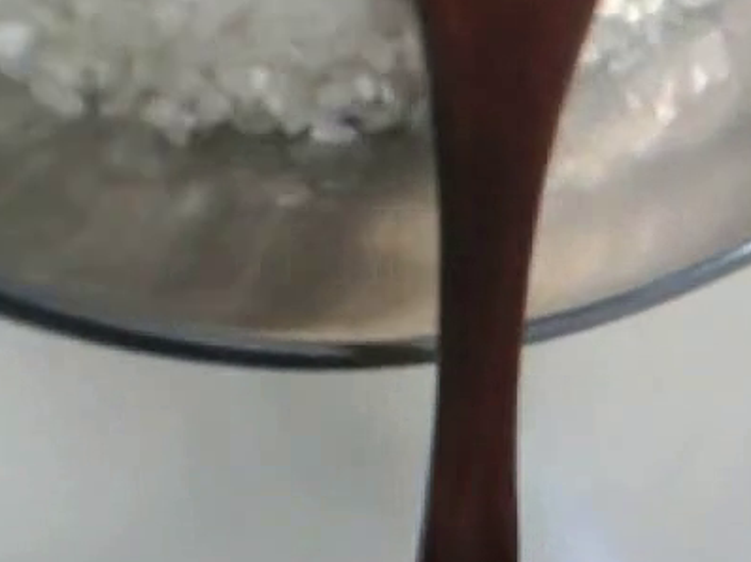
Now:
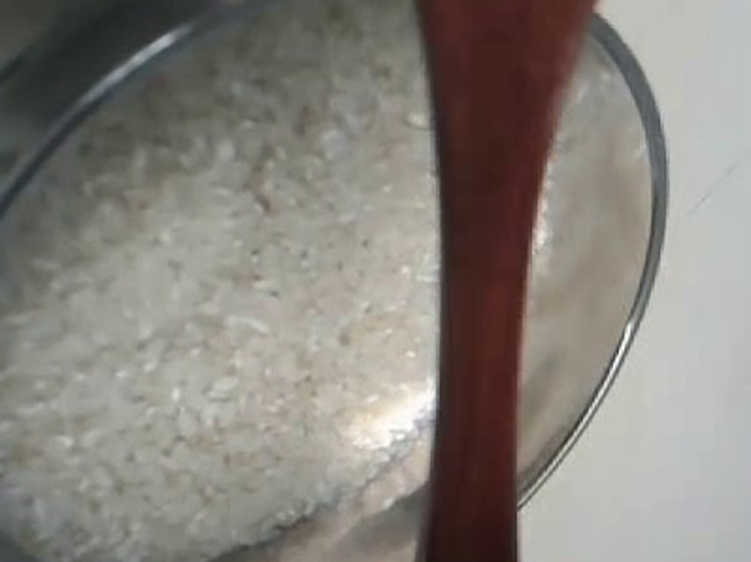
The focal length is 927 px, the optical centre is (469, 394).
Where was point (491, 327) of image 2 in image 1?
moved
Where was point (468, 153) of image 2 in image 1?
moved
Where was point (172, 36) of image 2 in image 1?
out of view
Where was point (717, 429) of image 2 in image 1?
out of view
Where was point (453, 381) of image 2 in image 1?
moved
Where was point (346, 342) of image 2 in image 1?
out of view
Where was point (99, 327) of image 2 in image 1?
out of view
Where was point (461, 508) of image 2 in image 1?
moved
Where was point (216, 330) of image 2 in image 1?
out of view
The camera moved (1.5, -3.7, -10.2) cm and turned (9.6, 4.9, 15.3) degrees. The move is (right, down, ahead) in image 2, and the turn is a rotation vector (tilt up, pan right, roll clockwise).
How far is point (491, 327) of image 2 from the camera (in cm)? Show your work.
Match in image 1: it moved, so can't triangulate
Depth ≈ 9.1 cm
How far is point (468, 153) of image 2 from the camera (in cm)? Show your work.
Match in image 1: it moved, so can't triangulate
Depth ≈ 8.3 cm
